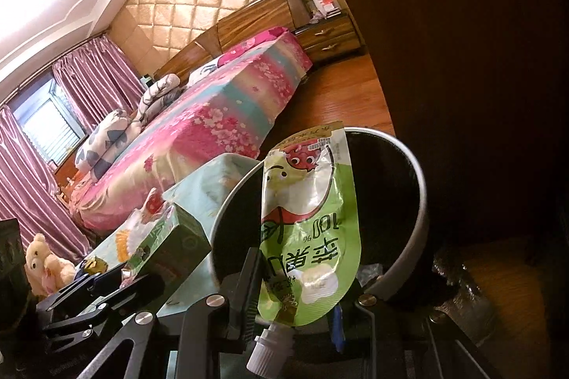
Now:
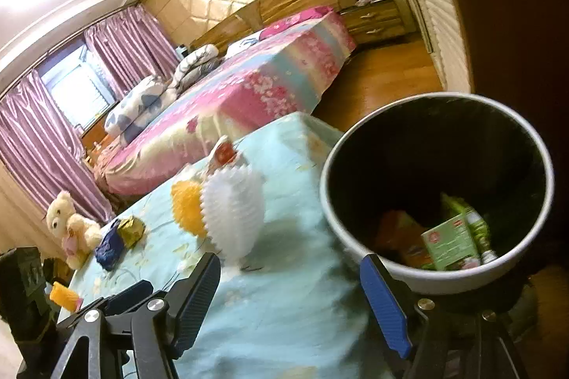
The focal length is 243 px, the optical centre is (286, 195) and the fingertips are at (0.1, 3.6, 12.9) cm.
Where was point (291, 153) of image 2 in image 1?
[206, 200]
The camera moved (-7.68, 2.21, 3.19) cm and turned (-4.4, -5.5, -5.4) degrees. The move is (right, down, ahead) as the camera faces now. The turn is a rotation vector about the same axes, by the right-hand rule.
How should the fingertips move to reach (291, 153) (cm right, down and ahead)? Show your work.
In image 1: (206, 200)
Lens distortion: small
Without the rotation = (206, 200) rotated by (4.4, 5.5, 5.4) degrees = (232, 175)
Parallax in x = 232 - 291 = -59 px
Pixels from centre = 232 - 286 = -54 px
Depth = (focal length * move right - pixels from centre * move ahead) / parallax = (243 * (-7.68) - (-54) * 3.19) / (-59) = (-1866.24 - (-172.26)) / (-59) = -1693.98 / (-59) = 28.7 cm
Right of the camera = (x - centre x) * depth / focal length = (291 - 286) * 28.7 / 243 = 0.6 cm
Down from the camera = (y - centre y) * depth / focal length = (153 - 195) * 28.7 / 243 = -5.0 cm
Offset = (right, down, depth) - fingertips = (0.6, -5.0, 28.7) - (0.1, 3.6, 12.9) = (0.5, -8.6, 15.8) cm
Between the fingers? no
